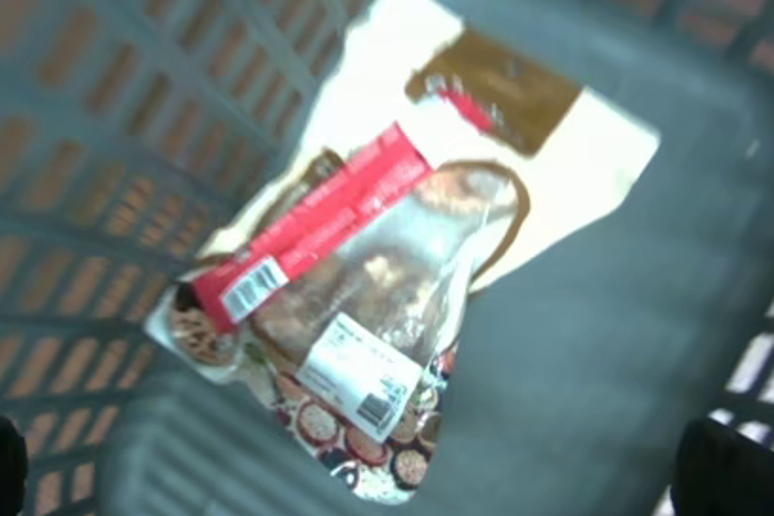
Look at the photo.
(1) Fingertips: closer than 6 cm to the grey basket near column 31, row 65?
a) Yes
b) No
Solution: b) No
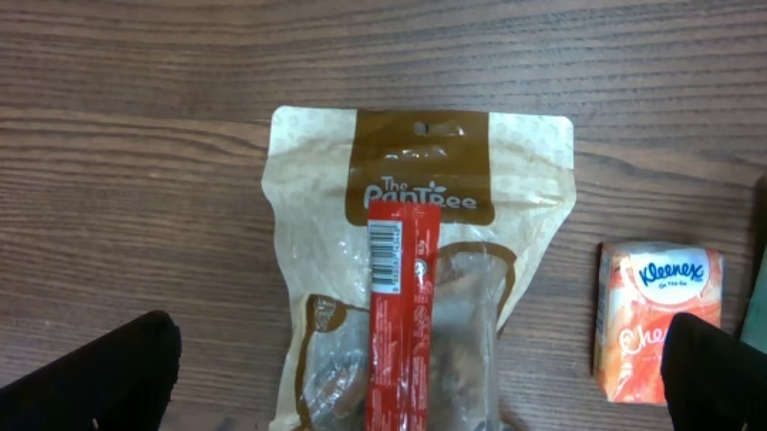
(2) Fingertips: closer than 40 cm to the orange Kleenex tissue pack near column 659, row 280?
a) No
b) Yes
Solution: b) Yes
